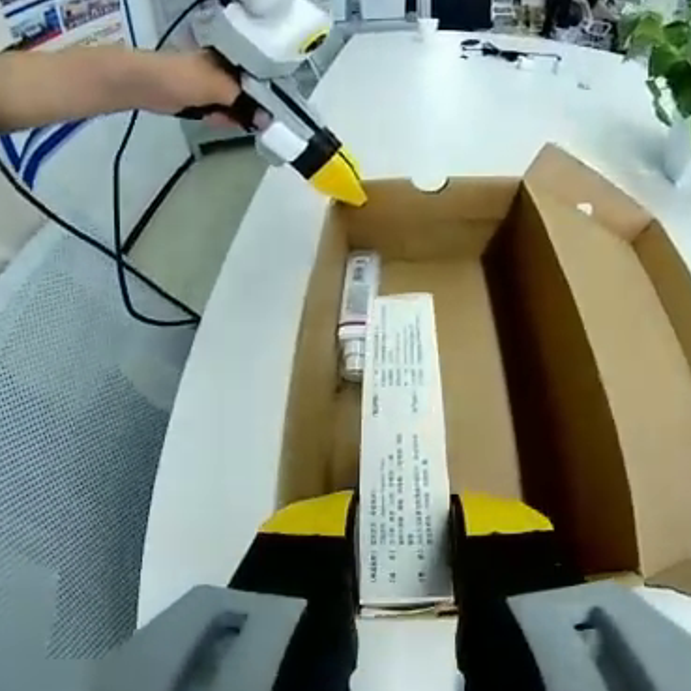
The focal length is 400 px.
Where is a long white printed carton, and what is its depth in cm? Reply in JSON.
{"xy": [405, 405], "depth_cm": 13.6}
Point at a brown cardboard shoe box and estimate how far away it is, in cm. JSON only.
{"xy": [308, 371], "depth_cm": 21.4}
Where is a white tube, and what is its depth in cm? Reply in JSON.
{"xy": [356, 306], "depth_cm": 29.5}
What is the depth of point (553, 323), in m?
0.246
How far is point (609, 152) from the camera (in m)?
0.537
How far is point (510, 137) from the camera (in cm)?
54.9
